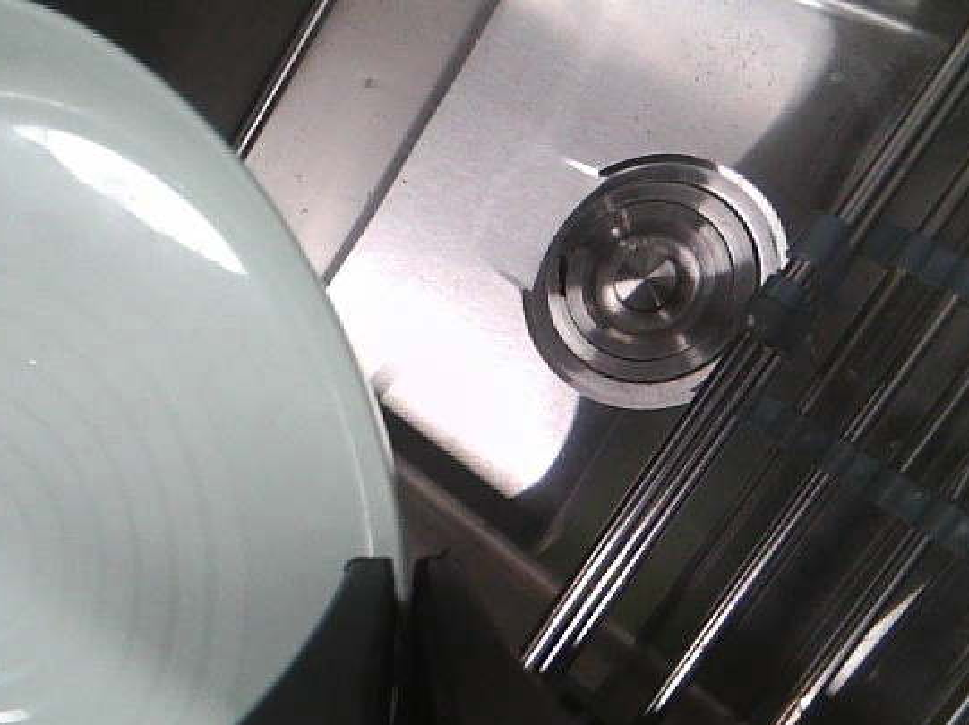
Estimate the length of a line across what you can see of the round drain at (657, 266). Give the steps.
True size ≈ 13.2 cm
Edges: (577, 388), (723, 169)
Size in pixels = √((723 - 577)² + (388 - 169)²) = 263 px
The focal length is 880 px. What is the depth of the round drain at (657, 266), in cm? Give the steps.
Depth = focal length × true size / size in pixels = 880 × 13.2 / 263 = 44.2 cm
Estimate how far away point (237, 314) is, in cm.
13.7
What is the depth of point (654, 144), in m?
0.46
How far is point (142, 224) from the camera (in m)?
0.14
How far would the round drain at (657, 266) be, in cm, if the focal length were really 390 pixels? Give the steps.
Depth = focal length × true size / size in pixels = 390 × 13.2 / 263 = 19.6 cm
